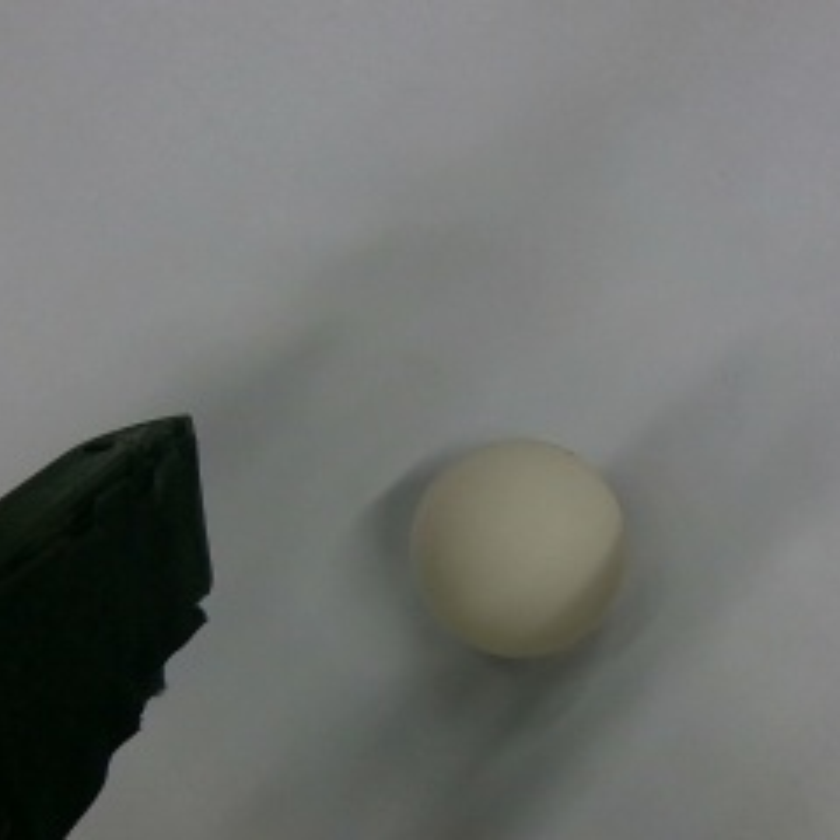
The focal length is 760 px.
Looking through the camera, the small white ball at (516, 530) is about 5.0 inches away.
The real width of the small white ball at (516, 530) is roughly 1.4 inches.
